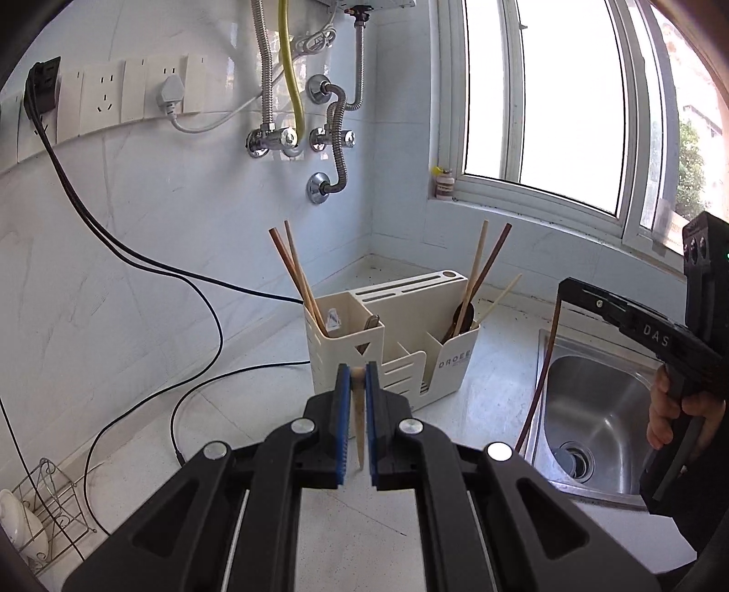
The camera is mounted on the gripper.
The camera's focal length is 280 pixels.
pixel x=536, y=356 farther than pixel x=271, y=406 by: 9.5 cm
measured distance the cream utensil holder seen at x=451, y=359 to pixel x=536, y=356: 25.7 cm
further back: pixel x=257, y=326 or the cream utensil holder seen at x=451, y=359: Pixel x=257, y=326
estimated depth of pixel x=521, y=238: 56.1 cm
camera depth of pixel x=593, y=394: 45.2 cm
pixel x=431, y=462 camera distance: 6.0 cm
